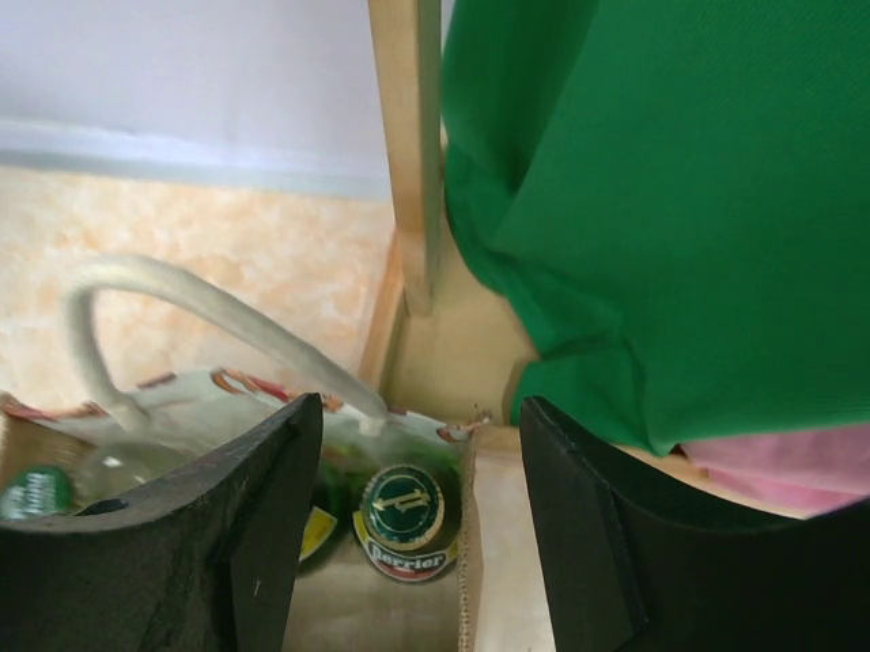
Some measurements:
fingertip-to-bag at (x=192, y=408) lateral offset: Left by 4.5 inches
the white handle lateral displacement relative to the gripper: Left by 2.8 inches
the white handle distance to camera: 5.4 inches
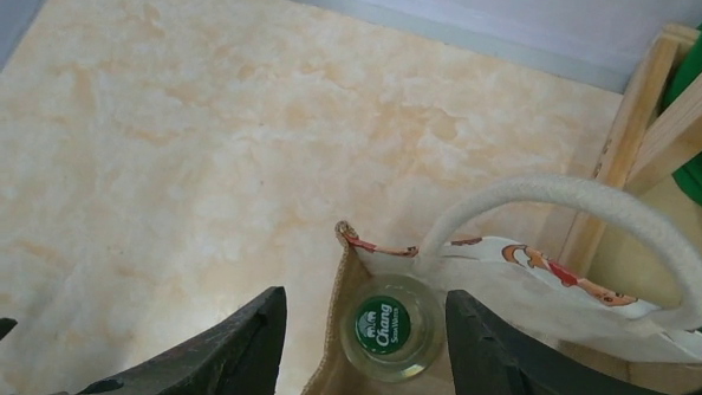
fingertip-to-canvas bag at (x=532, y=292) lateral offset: Right by 3.8 inches
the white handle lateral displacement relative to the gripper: Right by 2.7 inches
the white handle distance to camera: 5.1 inches
